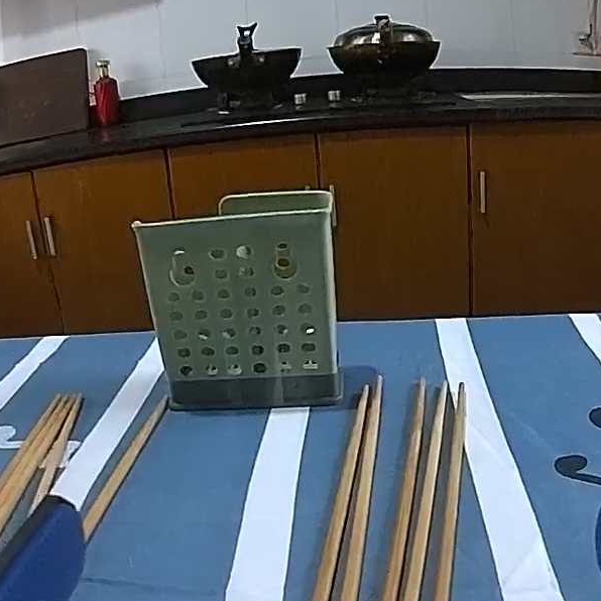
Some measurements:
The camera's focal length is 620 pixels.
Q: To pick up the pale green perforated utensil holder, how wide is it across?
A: about 12.7 centimetres
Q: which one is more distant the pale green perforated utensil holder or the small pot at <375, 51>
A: the small pot
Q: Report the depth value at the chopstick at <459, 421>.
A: about 39.9 centimetres
